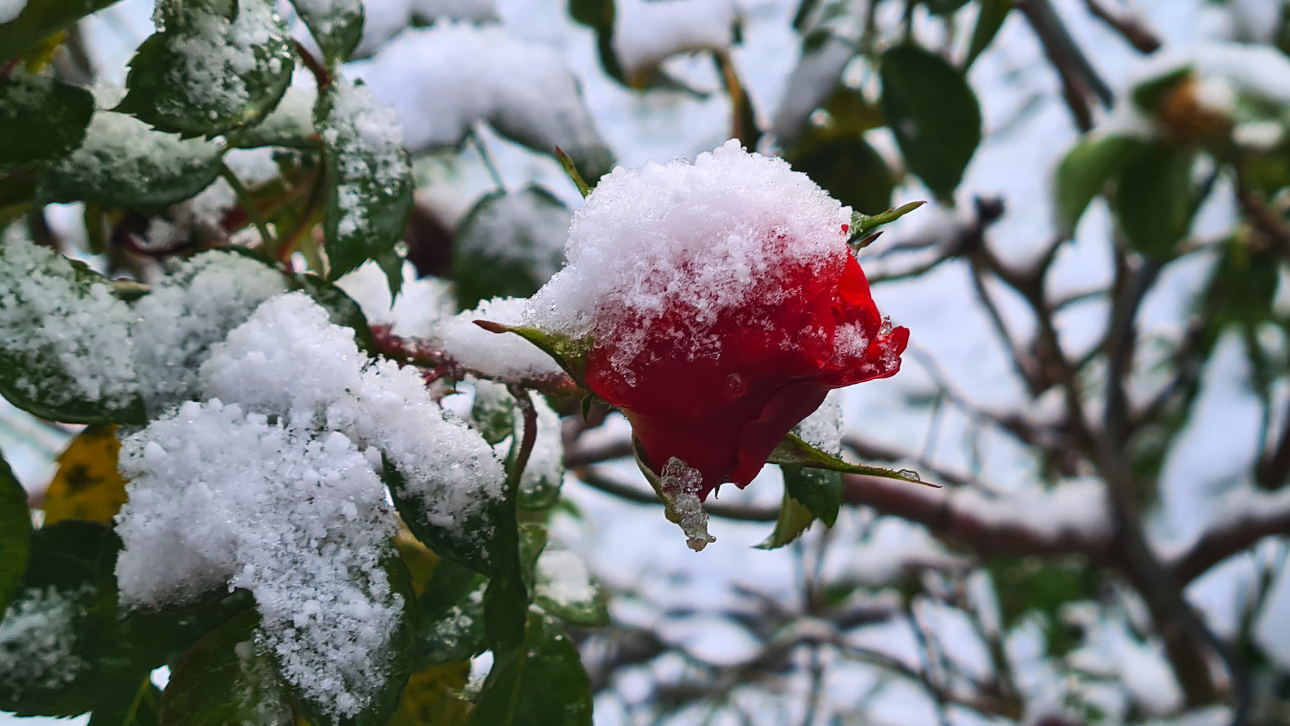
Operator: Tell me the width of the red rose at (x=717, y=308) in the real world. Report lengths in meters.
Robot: It measures about 0.048 m.
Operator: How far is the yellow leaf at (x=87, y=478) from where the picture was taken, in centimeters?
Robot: Its depth is about 18.1 cm.
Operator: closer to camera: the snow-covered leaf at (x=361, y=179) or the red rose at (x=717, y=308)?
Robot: It's the red rose.
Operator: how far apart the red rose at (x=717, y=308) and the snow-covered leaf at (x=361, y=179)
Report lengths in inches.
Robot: Looks like 2.9 in.
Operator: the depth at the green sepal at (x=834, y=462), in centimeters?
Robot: Looks like 12.7 cm.
